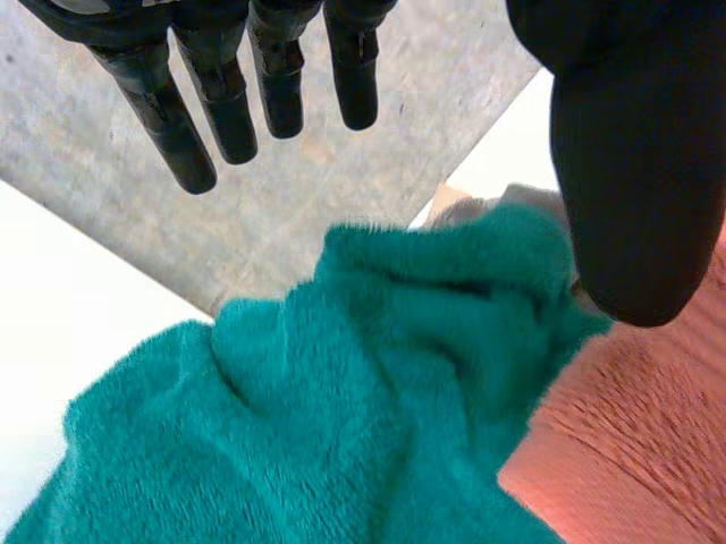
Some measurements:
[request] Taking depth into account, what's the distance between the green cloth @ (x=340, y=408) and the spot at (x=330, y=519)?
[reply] approx. 1.5 in
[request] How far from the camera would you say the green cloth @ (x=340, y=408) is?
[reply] approx. 6.8 in
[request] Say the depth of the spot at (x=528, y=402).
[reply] approx. 6.8 in
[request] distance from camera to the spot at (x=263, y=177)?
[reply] approx. 21.5 in
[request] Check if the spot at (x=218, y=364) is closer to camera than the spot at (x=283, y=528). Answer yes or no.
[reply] no
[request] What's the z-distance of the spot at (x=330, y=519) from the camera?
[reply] approx. 6.4 in
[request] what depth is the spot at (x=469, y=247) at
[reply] approx. 6.6 in
